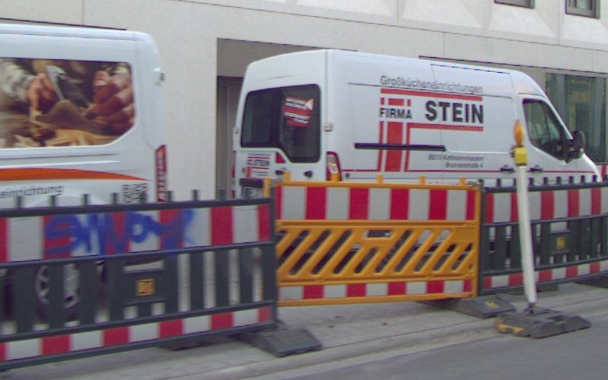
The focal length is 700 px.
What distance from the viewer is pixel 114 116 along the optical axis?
19.8 ft

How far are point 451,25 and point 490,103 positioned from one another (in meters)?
6.17

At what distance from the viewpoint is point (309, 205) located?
18.7 ft

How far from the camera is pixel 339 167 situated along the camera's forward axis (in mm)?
7665

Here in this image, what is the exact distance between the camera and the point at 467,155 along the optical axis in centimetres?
891

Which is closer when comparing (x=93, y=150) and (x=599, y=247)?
(x=93, y=150)

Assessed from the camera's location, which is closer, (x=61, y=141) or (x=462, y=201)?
(x=61, y=141)

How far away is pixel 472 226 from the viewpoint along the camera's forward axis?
260 inches

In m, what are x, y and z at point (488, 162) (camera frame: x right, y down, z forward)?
(2.23, -0.35, 9.14)

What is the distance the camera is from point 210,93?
11.5 m

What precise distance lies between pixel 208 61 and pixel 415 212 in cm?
614

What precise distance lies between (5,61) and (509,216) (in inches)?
181

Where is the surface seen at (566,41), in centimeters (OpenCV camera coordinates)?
(605, -339, 1742)

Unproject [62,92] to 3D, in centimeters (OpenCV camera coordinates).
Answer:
(-205, -79, 572)

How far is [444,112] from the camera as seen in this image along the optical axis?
8702mm

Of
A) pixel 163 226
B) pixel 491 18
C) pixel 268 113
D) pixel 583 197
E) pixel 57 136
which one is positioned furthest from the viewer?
pixel 491 18

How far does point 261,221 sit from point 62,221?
1.51 meters

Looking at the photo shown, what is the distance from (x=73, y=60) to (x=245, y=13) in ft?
20.8

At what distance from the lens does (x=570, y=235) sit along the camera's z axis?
737 centimetres

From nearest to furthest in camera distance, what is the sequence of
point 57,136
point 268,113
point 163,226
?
1. point 163,226
2. point 268,113
3. point 57,136

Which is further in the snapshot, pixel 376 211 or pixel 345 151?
pixel 345 151

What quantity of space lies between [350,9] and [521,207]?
7.51 m

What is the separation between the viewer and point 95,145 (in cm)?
592
